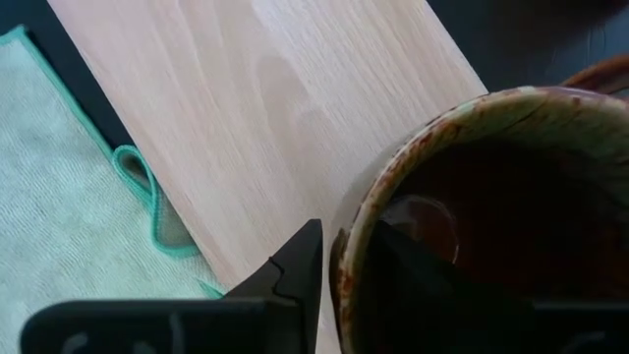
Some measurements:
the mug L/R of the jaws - right
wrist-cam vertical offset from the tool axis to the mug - up 4 centimetres
